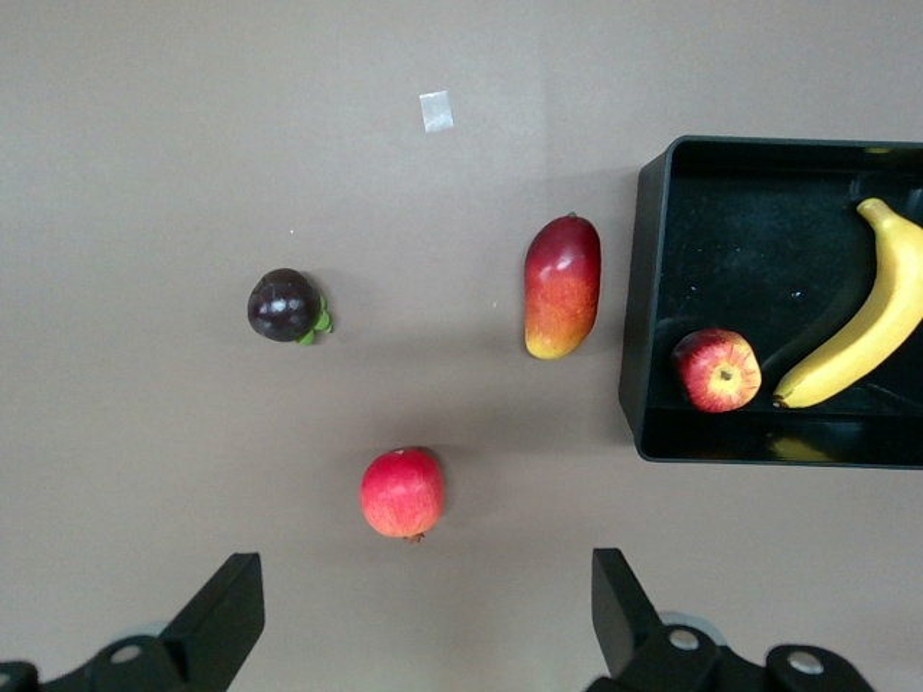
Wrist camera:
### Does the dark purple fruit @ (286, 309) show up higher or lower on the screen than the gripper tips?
Higher.

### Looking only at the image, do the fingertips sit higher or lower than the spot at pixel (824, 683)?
Higher.

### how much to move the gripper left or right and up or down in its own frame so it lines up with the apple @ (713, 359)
21 cm to the right and 3 cm up.

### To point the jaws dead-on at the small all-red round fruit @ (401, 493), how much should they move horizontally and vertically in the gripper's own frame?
5 cm to the left and 9 cm down.

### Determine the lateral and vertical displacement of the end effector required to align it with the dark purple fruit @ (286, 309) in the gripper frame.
14 cm to the left and 7 cm up.

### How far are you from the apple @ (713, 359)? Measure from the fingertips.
36 cm.

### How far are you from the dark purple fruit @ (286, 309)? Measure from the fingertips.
34 cm.

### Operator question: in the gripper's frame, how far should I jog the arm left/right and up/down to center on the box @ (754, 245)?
26 cm to the right and 13 cm up.

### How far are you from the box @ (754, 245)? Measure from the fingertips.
45 cm.

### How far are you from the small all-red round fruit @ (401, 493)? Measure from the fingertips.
33 cm.

